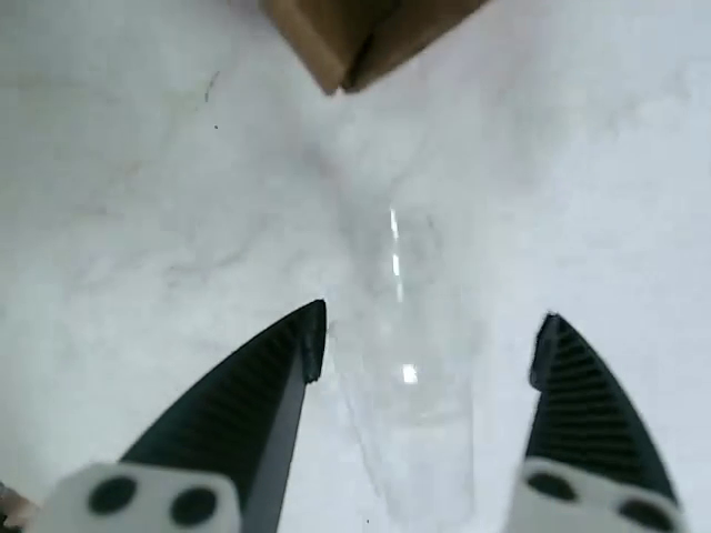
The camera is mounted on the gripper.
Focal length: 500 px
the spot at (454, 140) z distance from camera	14 cm
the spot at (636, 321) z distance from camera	16 cm
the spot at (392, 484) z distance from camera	20 cm
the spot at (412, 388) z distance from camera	18 cm
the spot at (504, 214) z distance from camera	15 cm
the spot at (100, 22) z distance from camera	12 cm
